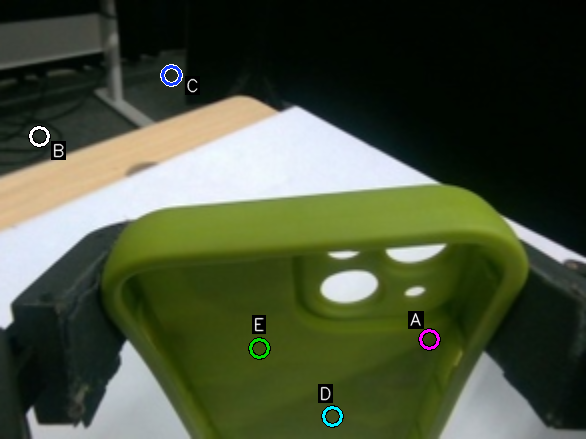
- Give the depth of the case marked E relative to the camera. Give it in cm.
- about 8.9 cm
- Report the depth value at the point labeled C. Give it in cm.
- about 204.2 cm
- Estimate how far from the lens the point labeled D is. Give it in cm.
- about 11.4 cm
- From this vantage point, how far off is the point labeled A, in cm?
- about 9.1 cm
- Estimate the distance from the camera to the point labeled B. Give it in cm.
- about 146.7 cm
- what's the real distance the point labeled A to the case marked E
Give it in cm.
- about 3.8 cm
